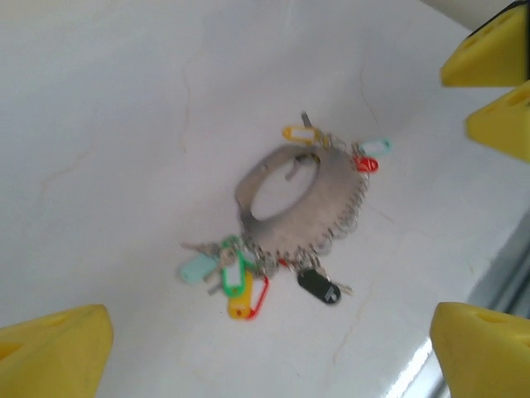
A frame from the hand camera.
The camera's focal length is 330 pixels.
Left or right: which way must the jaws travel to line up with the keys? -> Left
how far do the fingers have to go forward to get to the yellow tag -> 0.358 m
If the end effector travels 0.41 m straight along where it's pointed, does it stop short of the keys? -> No
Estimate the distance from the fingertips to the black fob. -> 0.254 m
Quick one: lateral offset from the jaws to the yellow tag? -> Right 0.040 m
